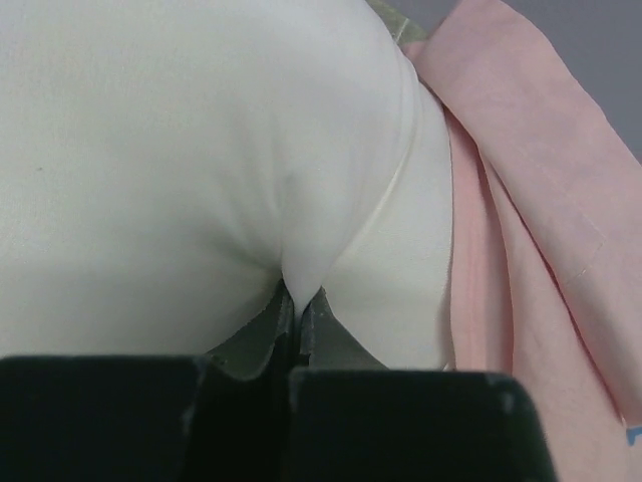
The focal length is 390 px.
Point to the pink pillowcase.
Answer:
[521,201]

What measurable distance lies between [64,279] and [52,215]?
20mm

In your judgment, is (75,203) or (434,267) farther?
(434,267)

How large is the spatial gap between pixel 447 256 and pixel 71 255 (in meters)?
0.149

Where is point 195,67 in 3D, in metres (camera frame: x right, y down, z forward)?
(-0.044, -0.061, 0.136)

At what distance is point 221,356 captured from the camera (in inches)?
3.08

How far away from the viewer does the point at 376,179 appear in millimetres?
163

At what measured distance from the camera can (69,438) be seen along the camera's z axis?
30 millimetres

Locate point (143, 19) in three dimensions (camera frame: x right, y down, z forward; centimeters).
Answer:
(-6.0, -7.7, 13.3)

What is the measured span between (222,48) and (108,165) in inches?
2.23

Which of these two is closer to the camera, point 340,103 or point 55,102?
point 55,102

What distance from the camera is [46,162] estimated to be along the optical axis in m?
0.122

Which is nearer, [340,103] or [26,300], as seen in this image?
[26,300]

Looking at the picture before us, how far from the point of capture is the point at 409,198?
0.574 feet

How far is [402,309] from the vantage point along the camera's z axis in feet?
0.558

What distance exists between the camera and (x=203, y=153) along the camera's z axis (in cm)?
13.6

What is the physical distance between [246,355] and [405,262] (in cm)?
10.6

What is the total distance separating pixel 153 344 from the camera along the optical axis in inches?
5.22
